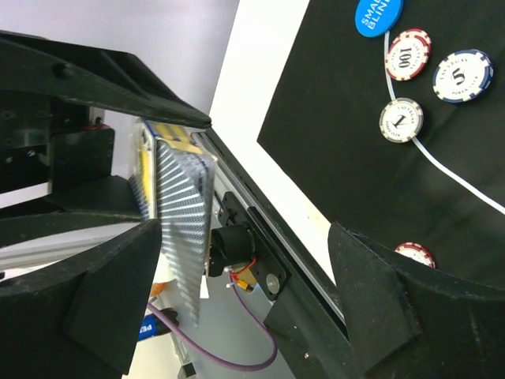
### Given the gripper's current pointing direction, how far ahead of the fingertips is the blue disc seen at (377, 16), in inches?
9.7

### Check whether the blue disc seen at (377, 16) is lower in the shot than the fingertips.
no

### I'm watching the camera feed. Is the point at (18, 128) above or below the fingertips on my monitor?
above

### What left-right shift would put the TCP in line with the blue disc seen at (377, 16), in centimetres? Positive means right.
+12.9

